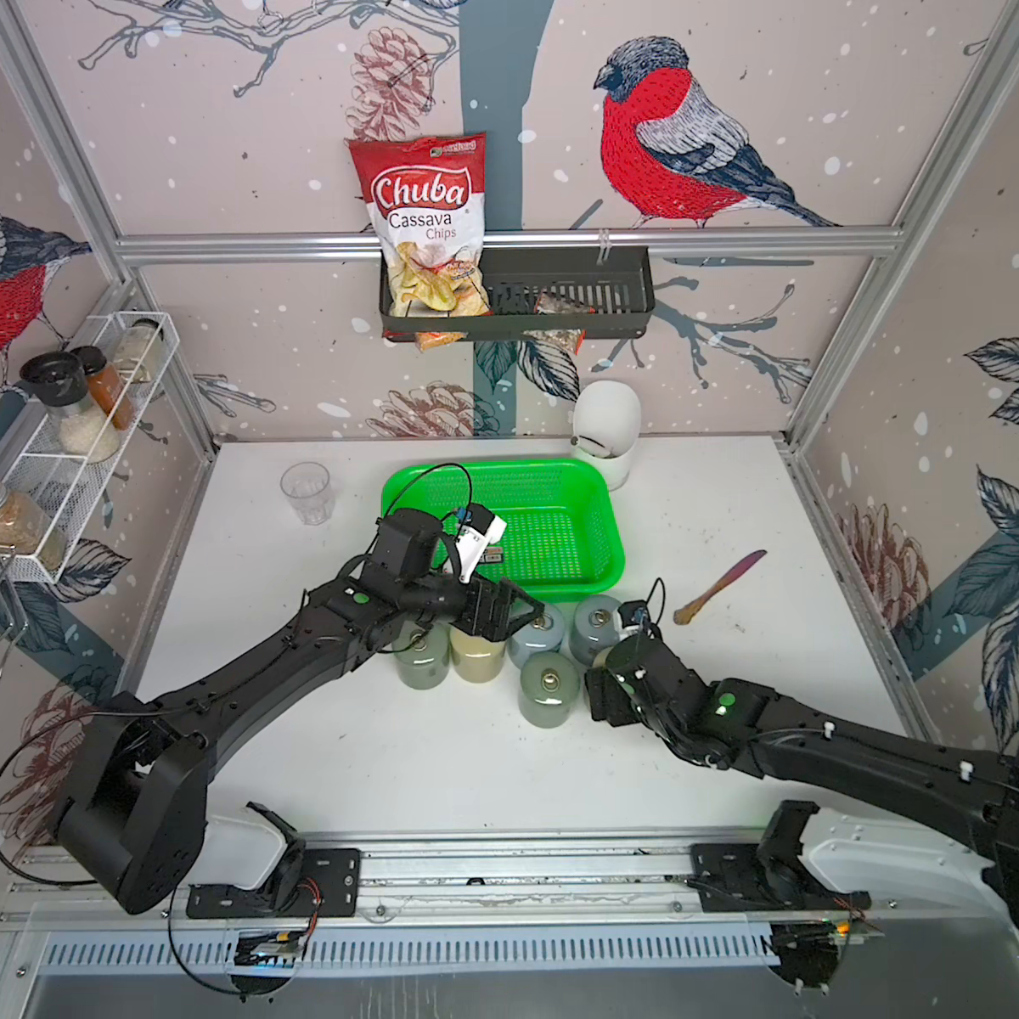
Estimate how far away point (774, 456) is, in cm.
121.2
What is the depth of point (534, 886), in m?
0.751
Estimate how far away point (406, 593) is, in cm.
64.2
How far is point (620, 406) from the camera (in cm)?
108.2
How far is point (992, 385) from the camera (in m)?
0.800
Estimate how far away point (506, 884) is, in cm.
75.6
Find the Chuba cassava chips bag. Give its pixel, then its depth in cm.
(436, 263), 87.3 cm
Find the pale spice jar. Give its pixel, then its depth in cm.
(136, 355), 85.1 cm
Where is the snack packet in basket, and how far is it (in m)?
(546, 304), 0.925 m
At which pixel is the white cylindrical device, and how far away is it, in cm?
(609, 414), 109.1 cm
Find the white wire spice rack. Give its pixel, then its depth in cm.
(133, 351), 85.4 cm
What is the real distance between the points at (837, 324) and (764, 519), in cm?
36.3
